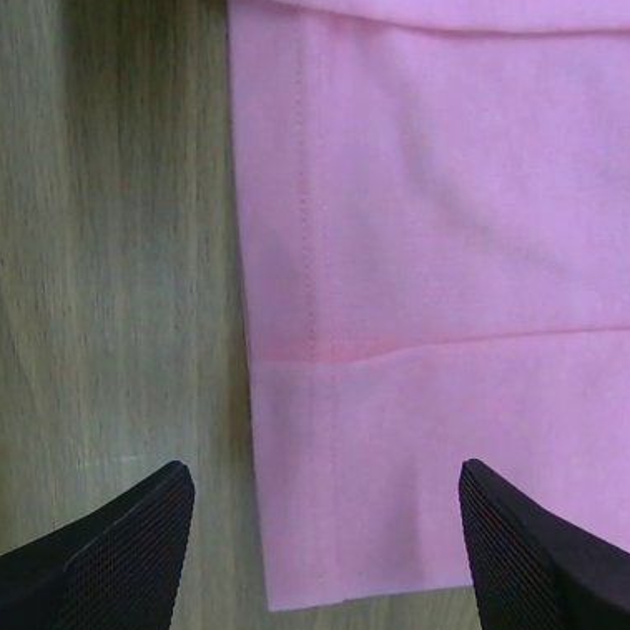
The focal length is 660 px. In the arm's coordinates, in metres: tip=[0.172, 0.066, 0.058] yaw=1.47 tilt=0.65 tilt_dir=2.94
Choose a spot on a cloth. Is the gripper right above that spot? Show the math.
Cloth: pixel (559, 226)
Spot straight below the gripper: (317, 425)
Gap right in the image ≈ 0.067 m
Gap up in the image ≈ 0.055 m
Image right, in the arm's axes = (cos(yaw), sin(yaw)) = (cos(1.47), sin(1.47)) = (0.101, 0.995)
Image up, in the arm's axes = (-sin(yaw), cos(yaw)) = (-0.995, 0.101)
Move = gap right × image right + gap up × image up = 0.067 × (0.101, 0.995) + 0.055 × (-0.995, 0.101) = (-0.048, 0.072) m
Goal = tip + move = (0.172, 0.066) + (-0.048, 0.072) = (0.124, 0.138) m
Distance to move = √((-0.048)² + 0.072²) = 0.087 m
Lined up (within 0.02 m)? 0.087 ≥ 0.02, so no
